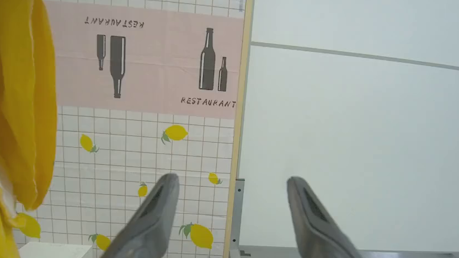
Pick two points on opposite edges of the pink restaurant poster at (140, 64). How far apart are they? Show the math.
True span ≈ 29.8 cm
Edge pixels: (137, 111), (145, 9)
Span in pixels = √((145 − 137)² + (111 − 9)²) = 102 px
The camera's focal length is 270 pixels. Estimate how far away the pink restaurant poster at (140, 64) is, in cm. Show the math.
Distance = focal length × true span ÷ span in pixels = 270 × 29.8 ÷ 102 = 78.9 cm
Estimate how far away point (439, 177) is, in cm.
111.4
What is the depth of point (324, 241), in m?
0.080
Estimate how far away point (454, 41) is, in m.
1.014
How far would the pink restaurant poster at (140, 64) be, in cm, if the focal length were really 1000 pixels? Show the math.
Distance = focal length × true span ÷ span in pixels = 1000 × 29.8 ÷ 102 = 292.2 cm
